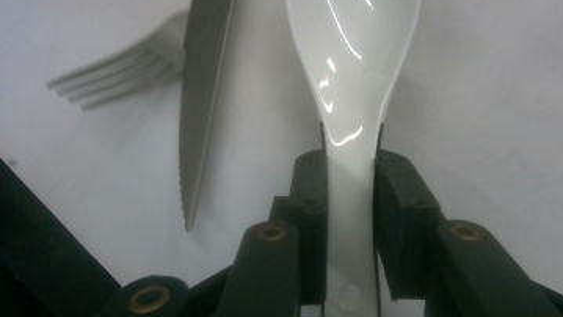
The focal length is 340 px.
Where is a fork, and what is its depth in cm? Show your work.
Pixel: (124, 74)
Endpoints: (71, 101), (183, 41)
Size in the image = sqrt((183 - 71)^2 + (101 - 41)^2) = 127 px
Real size ≈ 5.1 cm
Depth = focal length * real size / size in the image = 340 * 5.1 / 127 = 13.7 cm
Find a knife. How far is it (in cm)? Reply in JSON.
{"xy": [207, 27], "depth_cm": 14.0}
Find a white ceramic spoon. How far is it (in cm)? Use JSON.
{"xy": [353, 3], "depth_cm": 8.9}
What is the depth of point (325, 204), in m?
0.067
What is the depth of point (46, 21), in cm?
14.6
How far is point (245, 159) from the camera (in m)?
0.130
